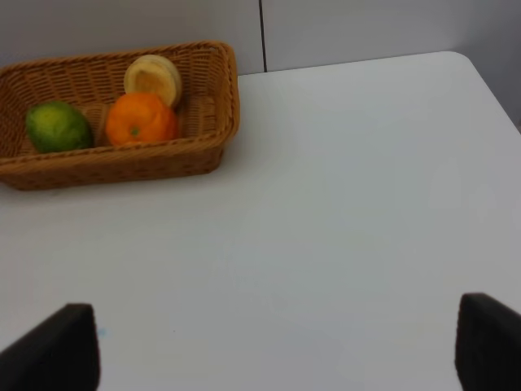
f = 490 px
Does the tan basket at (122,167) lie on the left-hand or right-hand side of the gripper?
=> Left
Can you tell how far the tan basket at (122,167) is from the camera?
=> 502mm
